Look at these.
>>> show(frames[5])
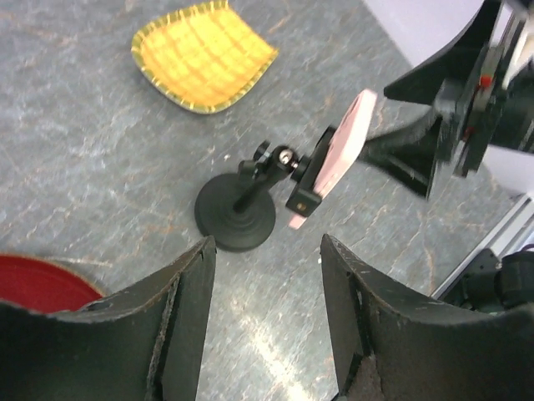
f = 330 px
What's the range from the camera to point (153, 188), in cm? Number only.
42.8
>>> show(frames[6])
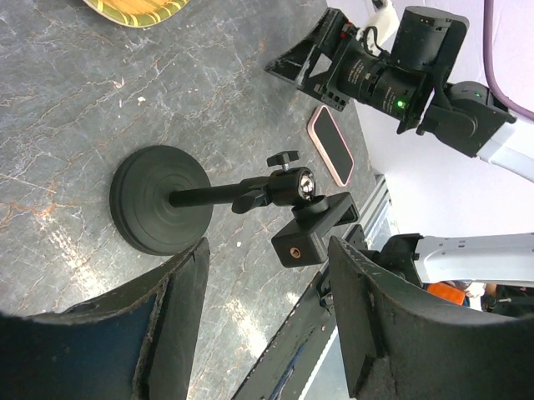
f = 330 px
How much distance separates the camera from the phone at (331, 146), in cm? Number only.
61.9
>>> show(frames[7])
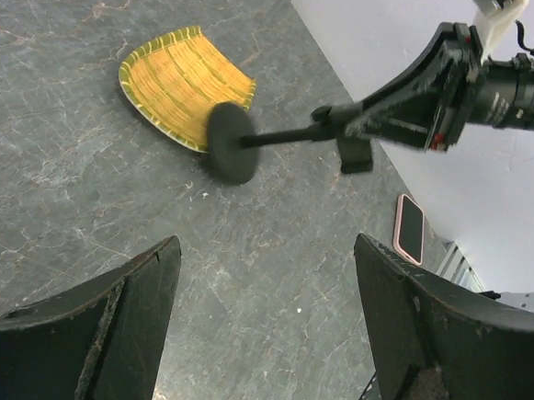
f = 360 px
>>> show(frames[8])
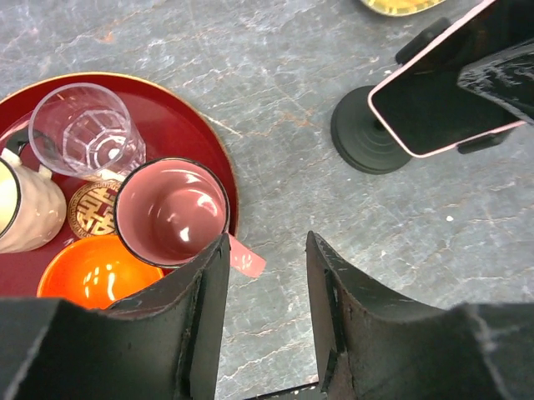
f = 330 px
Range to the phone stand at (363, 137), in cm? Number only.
38.9
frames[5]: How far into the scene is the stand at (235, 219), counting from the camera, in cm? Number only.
43.5
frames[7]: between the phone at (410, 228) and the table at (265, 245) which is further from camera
phone
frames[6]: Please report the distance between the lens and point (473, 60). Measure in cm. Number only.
61.2
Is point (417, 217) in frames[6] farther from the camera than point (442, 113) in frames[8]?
yes
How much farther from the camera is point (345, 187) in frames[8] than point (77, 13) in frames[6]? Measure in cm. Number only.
11.2
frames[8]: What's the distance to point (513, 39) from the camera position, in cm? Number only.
18.1
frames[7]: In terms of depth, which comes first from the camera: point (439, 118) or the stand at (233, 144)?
point (439, 118)
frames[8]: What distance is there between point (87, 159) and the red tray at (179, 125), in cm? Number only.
10.5
